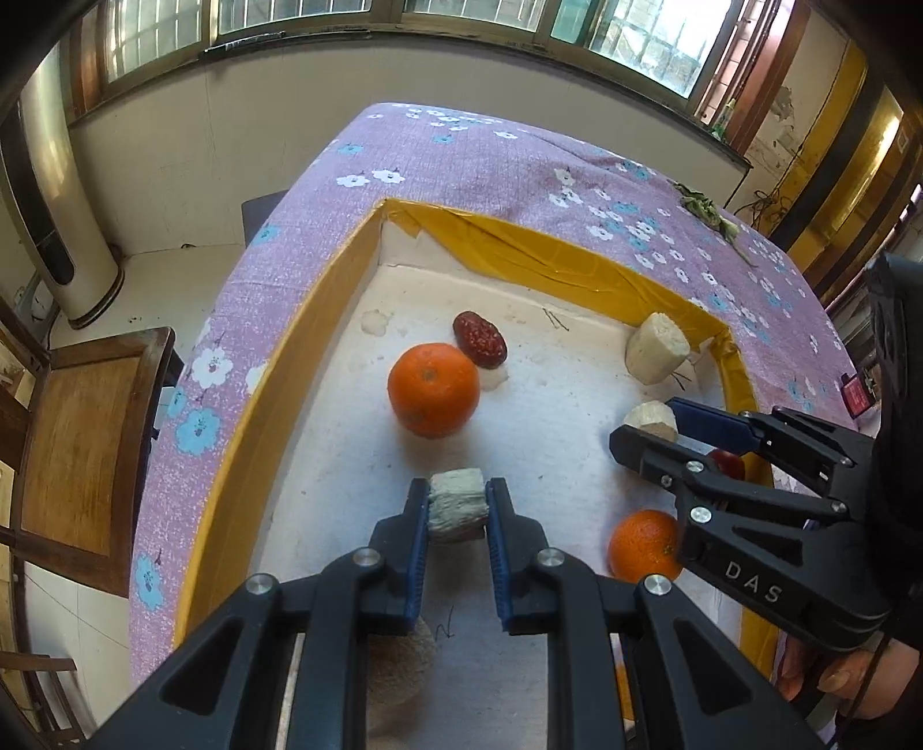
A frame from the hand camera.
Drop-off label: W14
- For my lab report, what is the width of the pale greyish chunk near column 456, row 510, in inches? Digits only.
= 0.7
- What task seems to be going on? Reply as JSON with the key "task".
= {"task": "picking up food pieces with grippers"}
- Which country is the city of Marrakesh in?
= Morocco
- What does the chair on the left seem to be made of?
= Brown wood
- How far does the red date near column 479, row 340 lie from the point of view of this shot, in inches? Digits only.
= 6.2
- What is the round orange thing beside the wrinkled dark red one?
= It looks like a small orange or mandarin.
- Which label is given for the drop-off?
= The drop-off label is W14.
